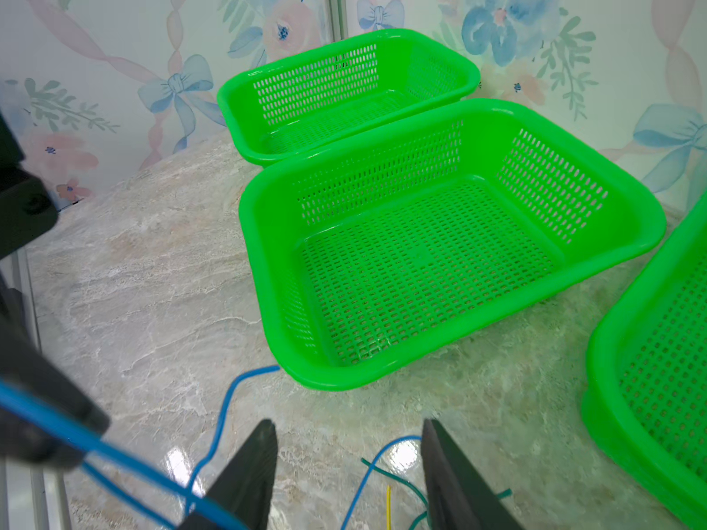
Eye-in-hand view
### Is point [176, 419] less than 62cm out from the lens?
yes

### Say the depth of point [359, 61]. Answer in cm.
57.5cm, roughly.

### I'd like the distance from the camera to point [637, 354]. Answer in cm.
It's 29.7cm away.

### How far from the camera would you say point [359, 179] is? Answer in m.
Around 0.401m.

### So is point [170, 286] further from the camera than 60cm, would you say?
no

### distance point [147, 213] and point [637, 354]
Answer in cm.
Roughly 66.5cm in a straight line.

